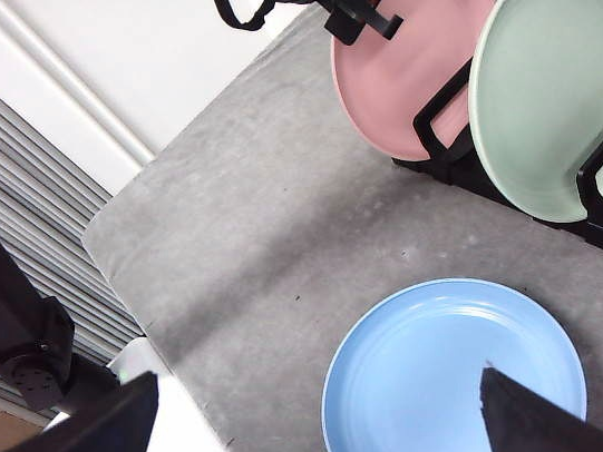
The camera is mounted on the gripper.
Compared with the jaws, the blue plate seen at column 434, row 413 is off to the right.
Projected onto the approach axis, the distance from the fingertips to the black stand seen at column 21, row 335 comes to 12.1 inches.
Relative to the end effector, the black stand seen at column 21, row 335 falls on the left.
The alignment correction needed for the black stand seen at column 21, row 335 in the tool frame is 10.9 inches to the left and 6.2 inches down.
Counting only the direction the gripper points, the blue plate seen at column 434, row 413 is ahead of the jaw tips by 8.7 inches.
